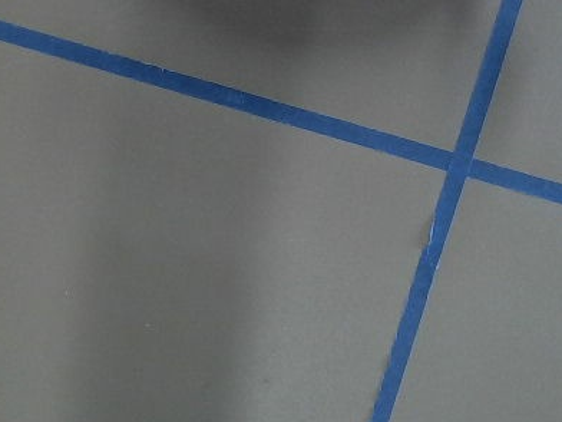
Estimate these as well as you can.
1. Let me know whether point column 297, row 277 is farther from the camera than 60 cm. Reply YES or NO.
NO
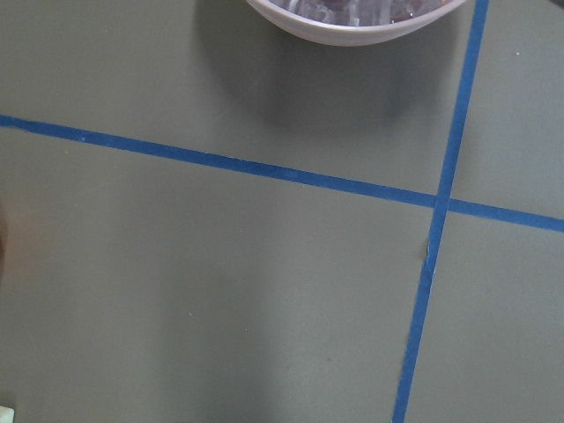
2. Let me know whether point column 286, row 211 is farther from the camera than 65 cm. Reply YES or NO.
NO
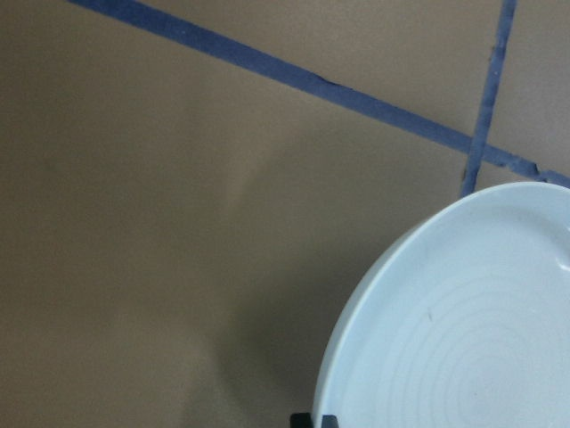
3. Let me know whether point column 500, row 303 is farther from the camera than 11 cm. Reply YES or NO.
YES
